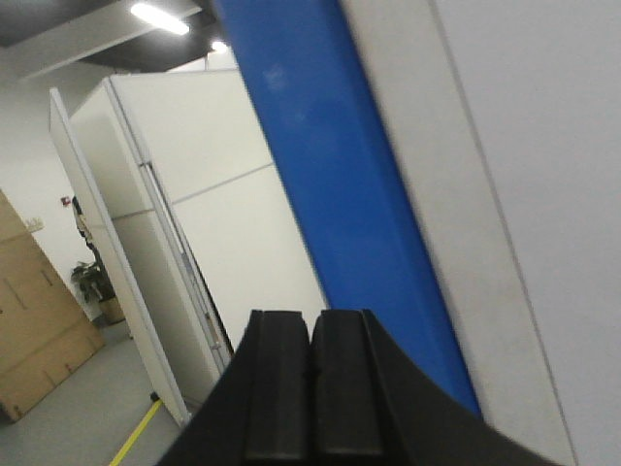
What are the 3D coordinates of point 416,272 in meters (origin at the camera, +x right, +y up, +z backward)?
(0.056, -0.029, -0.254)

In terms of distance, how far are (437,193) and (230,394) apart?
7.01 inches

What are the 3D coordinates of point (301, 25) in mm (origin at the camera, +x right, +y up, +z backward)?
(-4, 94, -236)

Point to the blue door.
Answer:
(330, 164)

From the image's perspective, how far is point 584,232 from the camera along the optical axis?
21.4 cm

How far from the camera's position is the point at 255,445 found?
73 mm

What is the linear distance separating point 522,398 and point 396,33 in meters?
0.200

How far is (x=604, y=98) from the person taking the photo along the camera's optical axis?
19.7cm

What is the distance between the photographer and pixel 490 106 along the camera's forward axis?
0.699 feet

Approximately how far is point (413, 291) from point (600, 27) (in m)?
0.145

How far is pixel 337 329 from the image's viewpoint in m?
0.104

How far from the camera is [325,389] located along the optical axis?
0.087 meters

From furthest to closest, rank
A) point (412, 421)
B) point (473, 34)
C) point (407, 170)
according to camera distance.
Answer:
point (407, 170) → point (473, 34) → point (412, 421)

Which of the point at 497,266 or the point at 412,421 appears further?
the point at 497,266

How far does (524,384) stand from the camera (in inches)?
10.03

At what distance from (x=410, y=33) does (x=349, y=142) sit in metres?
0.058

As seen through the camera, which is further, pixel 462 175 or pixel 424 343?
pixel 424 343

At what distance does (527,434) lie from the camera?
26.8cm
